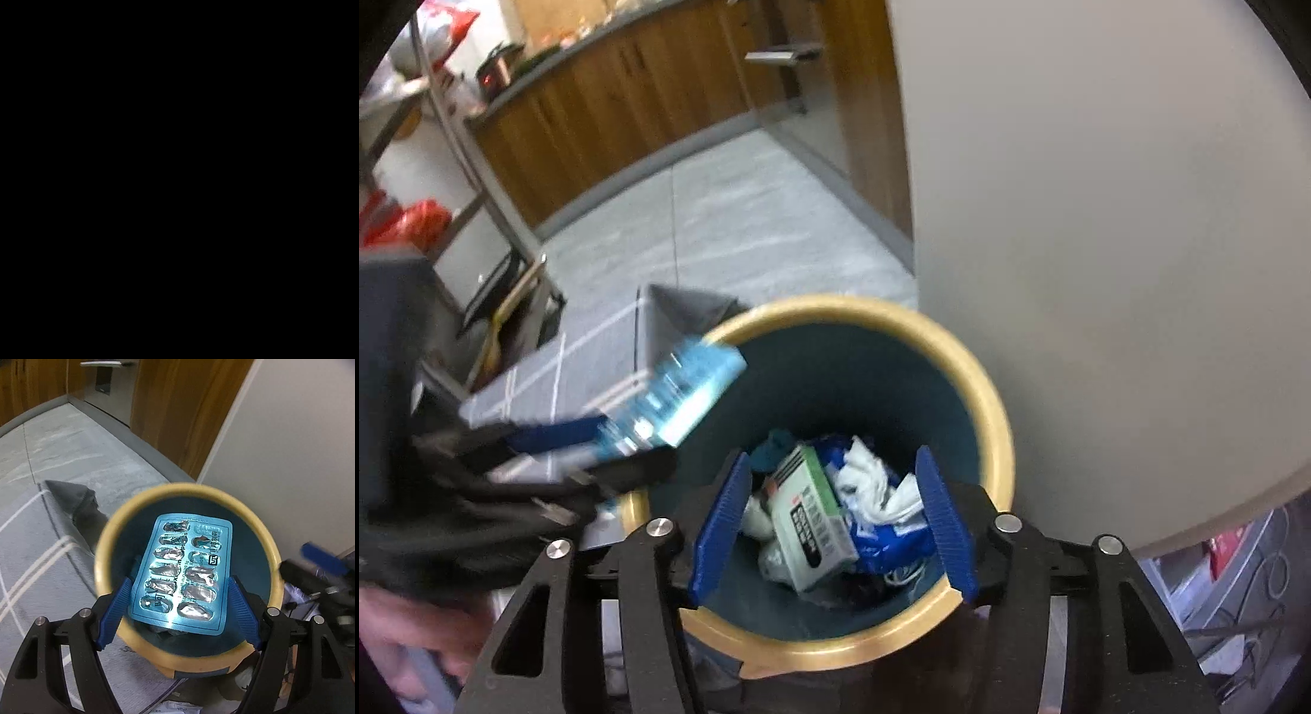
Question: Depth-wise, how much farther is the trash bin @ <105, 550> than the blue blister pack @ <182, 574>? Use cm.
Answer: approx. 6 cm

Question: Find which of the surface at <165, 522> and the surface at <43, 502> lies farther from the camera.
Answer: the surface at <43, 502>

Question: So how much further back is the surface at <78, 492> than the surface at <262, 612>, then? Use cm.
Answer: approx. 25 cm

Question: distance from camera to the surface at <277, 546>? Use cm.
Answer: approx. 28 cm

Question: what is distance of the surface at <251, 535> to the camera
Use cm.
Answer: approx. 26 cm

